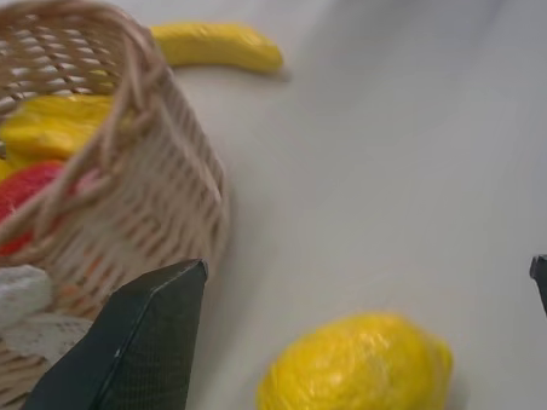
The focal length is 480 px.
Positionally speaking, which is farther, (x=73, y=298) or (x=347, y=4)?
(x=347, y=4)

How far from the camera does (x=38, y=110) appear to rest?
285mm

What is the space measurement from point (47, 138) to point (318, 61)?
0.197m

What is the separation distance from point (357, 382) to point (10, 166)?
0.226m

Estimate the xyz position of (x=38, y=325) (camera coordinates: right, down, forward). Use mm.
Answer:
(-80, 42, 167)

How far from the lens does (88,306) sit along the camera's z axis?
6.96 inches

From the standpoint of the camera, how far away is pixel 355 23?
38.7cm

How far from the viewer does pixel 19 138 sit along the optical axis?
0.897 feet

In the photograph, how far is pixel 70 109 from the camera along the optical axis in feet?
0.936

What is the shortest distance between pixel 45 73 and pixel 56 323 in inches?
7.46

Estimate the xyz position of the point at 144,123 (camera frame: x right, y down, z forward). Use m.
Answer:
(-0.045, -0.029, 0.177)

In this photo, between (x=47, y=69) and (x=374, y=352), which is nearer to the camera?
(x=374, y=352)

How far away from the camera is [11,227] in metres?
0.148

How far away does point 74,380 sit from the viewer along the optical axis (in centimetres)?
6.1

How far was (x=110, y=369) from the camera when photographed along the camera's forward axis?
2.42 inches

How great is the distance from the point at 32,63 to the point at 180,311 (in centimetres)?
26.8

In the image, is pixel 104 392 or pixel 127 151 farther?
pixel 127 151

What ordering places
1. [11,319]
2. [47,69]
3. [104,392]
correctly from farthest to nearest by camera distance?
[47,69] > [11,319] > [104,392]

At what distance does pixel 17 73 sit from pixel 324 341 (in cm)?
24.8

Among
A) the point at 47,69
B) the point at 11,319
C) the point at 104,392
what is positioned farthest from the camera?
the point at 47,69

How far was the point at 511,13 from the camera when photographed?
1.135 feet

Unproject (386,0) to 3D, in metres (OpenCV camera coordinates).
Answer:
(0.094, -0.169, 0.397)
